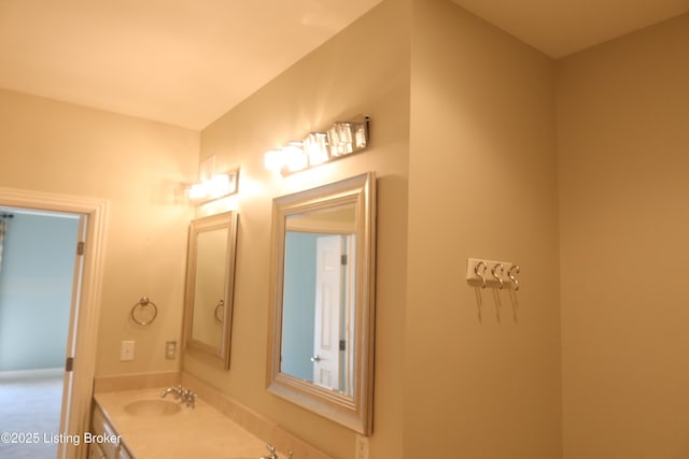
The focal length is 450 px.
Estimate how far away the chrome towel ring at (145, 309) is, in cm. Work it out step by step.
Opposite edges: (133, 322), (155, 303)
Actual size ~ 18.5 cm
Size in the image = sqrt((155 - 133)**2 + (322 - 303)**2) = 29 px
Distance = focal length * actual size / size in the image = 450 * 18.5 / 29 = 287.1 cm
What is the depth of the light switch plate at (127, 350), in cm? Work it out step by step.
Opposite edges: (128, 340), (126, 361)
Actual size ~ 13.3 cm
Size in the image = sqrt((128 - 126)**2 + (361 - 340)**2) = 21 px
Distance = focal length * actual size / size in the image = 450 * 13.3 / 21 = 285.0 cm
